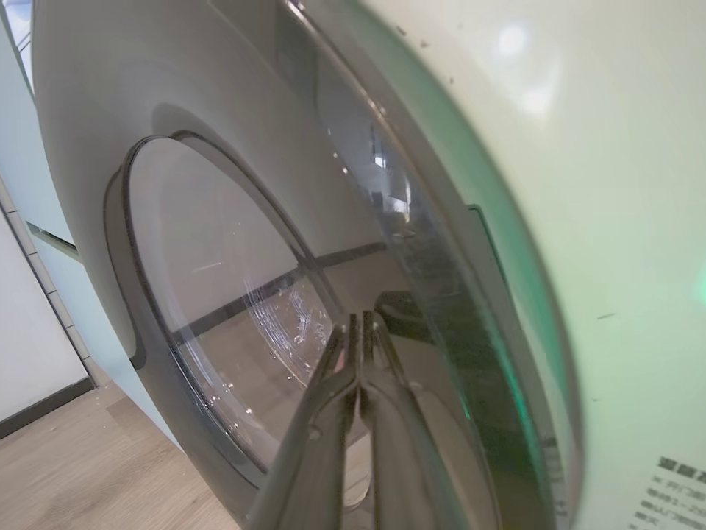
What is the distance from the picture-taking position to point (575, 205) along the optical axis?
88 millimetres

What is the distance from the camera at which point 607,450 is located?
11.5 centimetres

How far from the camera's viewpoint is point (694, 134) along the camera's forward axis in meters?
0.075

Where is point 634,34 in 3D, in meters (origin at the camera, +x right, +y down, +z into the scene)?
(0.063, -0.052, 0.077)

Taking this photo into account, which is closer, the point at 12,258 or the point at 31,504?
the point at 31,504

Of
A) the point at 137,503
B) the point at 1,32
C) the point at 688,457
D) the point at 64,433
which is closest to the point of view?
the point at 688,457

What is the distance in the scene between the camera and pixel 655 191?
0.268 ft

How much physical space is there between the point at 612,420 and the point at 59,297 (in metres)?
1.206

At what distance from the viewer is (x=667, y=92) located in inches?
3.00

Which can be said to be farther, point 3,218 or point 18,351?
point 18,351

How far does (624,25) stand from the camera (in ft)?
0.255

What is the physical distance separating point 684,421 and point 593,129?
0.278 ft

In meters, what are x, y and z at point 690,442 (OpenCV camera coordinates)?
(0.097, 0.051, 0.098)

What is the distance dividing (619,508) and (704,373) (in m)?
0.067

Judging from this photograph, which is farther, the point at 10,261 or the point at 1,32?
the point at 10,261

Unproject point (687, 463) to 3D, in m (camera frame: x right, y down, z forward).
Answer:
(0.100, 0.059, 0.102)

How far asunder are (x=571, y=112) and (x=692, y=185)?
31 mm

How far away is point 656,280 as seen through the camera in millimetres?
86

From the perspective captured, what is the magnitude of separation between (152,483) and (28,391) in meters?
0.511

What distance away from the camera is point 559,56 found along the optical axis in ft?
0.284

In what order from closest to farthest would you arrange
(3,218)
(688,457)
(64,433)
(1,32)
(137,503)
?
(688,457) < (1,32) < (137,503) < (3,218) < (64,433)

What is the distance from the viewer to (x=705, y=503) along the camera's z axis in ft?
0.335

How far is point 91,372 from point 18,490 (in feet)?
1.145
